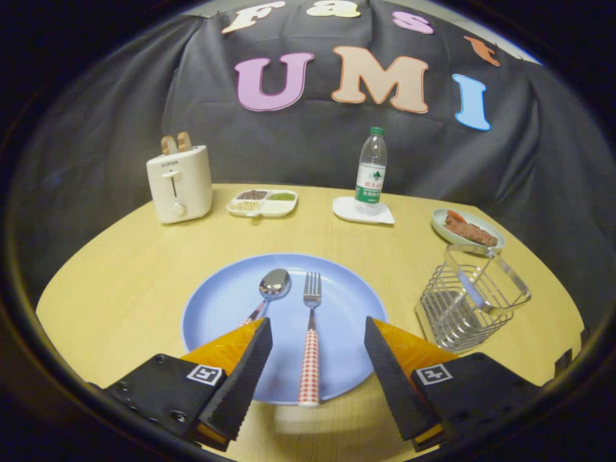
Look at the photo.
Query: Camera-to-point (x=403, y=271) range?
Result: Somewhere near 11.5 inches.
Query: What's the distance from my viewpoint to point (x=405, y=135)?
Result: 23.9 inches or so.
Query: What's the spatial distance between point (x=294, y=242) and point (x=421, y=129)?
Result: Around 25.4 inches, point to point.
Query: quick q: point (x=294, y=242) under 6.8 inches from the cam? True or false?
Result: false
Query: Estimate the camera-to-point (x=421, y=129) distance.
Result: Estimated at 22.9 inches.
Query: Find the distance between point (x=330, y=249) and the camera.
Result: It's 13.5 inches away.
